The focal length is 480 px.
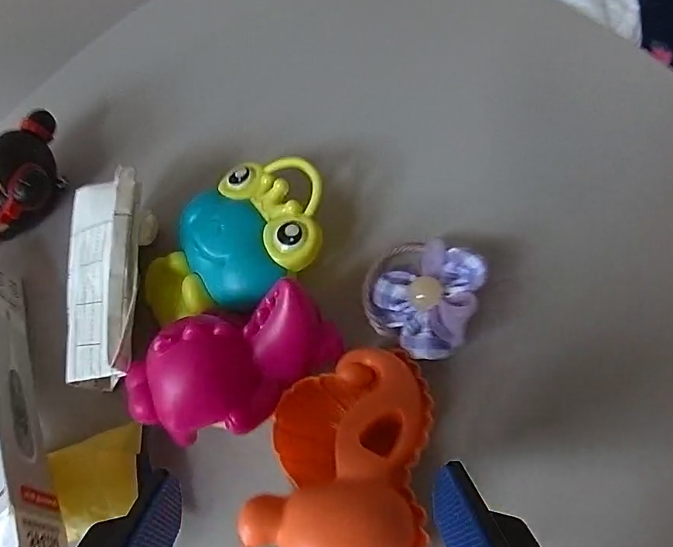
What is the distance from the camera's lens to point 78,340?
0.491 feet

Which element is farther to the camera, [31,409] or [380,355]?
[31,409]

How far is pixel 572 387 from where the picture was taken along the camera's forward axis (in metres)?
0.143

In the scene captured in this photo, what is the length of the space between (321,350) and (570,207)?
0.370 feet

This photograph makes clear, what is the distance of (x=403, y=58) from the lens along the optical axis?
0.222m

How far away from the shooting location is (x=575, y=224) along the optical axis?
0.167 m

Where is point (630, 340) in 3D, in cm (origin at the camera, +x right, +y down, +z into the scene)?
(10.5, 1.9, 14.5)

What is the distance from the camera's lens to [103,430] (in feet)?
0.549

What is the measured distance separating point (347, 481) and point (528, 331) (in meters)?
0.081

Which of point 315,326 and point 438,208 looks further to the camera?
point 438,208

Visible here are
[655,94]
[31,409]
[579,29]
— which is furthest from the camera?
[579,29]

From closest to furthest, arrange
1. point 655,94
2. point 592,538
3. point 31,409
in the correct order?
point 592,538 < point 31,409 < point 655,94

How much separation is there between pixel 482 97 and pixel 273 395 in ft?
0.526

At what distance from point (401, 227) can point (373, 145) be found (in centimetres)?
4.3

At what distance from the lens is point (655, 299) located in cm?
14.9

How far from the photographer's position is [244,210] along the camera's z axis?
0.164m

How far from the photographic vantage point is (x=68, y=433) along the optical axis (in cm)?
17.0

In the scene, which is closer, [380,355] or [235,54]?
[380,355]

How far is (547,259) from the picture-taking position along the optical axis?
163mm

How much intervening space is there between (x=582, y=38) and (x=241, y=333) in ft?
0.765

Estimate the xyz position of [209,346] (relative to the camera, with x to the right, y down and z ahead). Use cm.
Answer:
(-3.6, 2.0, 13.0)

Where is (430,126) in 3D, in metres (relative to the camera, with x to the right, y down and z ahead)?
(0.041, -0.065, 0.199)
